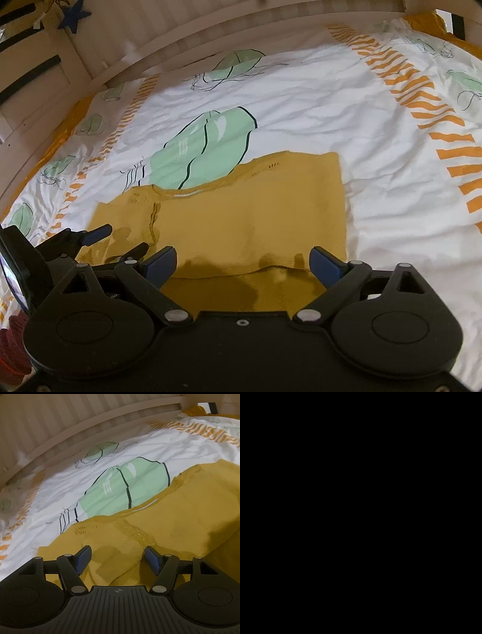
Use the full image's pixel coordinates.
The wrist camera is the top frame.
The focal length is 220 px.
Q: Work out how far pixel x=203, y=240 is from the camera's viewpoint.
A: About 0.244 m.
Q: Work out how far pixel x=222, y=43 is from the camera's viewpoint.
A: About 0.852 m.
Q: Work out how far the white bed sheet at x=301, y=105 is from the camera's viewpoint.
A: About 0.354 m.
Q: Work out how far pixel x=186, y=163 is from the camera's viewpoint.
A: About 0.377 m.
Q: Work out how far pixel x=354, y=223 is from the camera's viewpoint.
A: About 0.194 m.
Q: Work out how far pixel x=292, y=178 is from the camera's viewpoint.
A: About 0.249 m.
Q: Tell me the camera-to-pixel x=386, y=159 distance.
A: Estimated at 0.225 m.
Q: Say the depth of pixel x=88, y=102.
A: That's 0.892 m.
